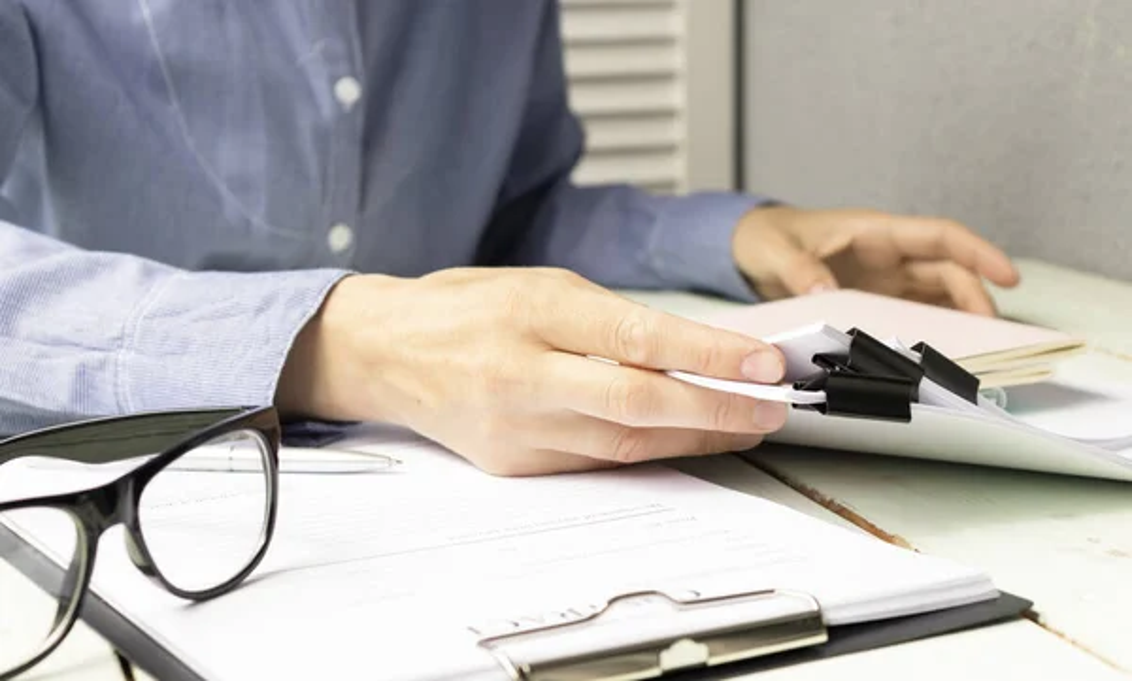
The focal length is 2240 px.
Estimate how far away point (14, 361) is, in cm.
99.4
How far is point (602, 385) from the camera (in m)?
0.889
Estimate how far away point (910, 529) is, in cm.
88.3
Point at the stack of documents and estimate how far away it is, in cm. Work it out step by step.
Pixel: (921, 323)
Edges: (710, 319), (1083, 349)
Size in pixels = sqrt((1083 - 710)^2 + (349 - 319)^2) = 374 px
Real size: about 17.0 cm
Distance from the camera = focal length * real size / size in pixels = 2240 * 17.0 / 374 = 101.8 cm
